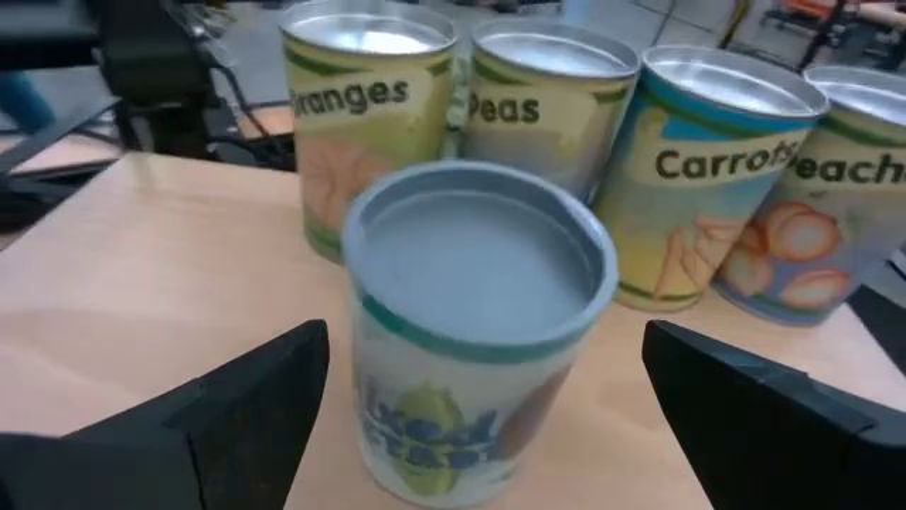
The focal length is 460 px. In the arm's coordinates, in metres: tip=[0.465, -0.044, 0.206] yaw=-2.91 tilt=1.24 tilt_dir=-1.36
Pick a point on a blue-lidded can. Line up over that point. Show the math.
Blue-lidded can: pixel (479, 329)
Spot straight below the gripper: (493, 335)
Gap right in the picture ≈ -0.006 m
Gap up in the picture ≈ -0.012 m
Picture right, in the arm's axes = (cos(yaw), sin(yaw)) = (cos(-2.91), sin(-2.91)) = (-0.973, -0.230)
Picture up, in the arm's axes = (-sin(yaw), cos(yaw)) = (0.230, -0.973)
Move = gap right * picture right + gap up * picture up = -0.006 * (-0.973, -0.230) + (-0.012) * (0.230, -0.973) = (0.003, 0.013) m
Target = tip + move = (0.465, -0.044) + (0.003, 0.013) = (0.468, -0.031) m
Length of the move = sqrt(0.003^2 + 0.013^2) = 0.013 m
Lined up before the move (within 0.02 m)? 0.013 < 0.02, so yes
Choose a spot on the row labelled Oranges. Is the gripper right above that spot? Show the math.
Row labelled Oranges: pixel (371, 121)
Spot straight below the gripper: (493, 335)
Gap right in the picture ≈ -0.040 m
Gap up in the picture ≈ 0.086 m
Picture right, in the arm's axes = (cos(yaw), sin(yaw)) = (cos(-2.91), sin(-2.91)) = (-0.973, -0.230)
Picture up, in the arm's axes = (-sin(yaw), cos(yaw)) = (0.230, -0.973)
Move = gap right * picture right + gap up * picture up = -0.040 * (-0.973, -0.230) + 0.086 * (0.230, -0.973) = (0.059, -0.074) m
Target = tip + move = (0.465, -0.044) + (0.059, -0.074) = (0.524, -0.118) m
Length of the move = sqrt(0.059^2 + (-0.074)^2) = 0.095 m
Lined up (within 0.02 m)? 0.095 >= 0.02, so no
